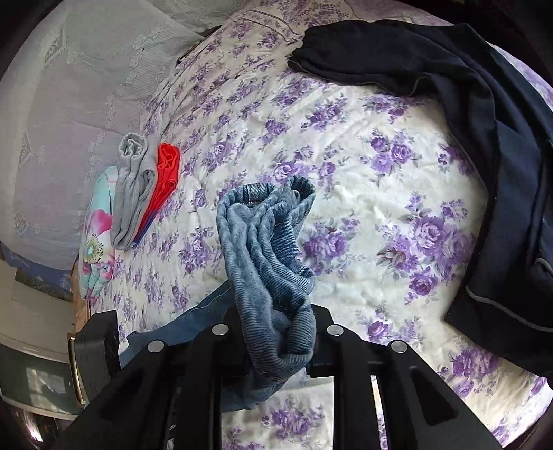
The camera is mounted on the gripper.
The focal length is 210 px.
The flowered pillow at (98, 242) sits 48.0 centimetres from the camera.
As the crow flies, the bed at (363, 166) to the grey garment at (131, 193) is 40.8 centimetres.
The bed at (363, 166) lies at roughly 17.2 centimetres from the camera.
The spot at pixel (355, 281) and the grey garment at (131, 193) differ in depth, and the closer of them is the spot at pixel (355, 281).
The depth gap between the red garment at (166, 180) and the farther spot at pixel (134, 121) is 15.0 centimetres.
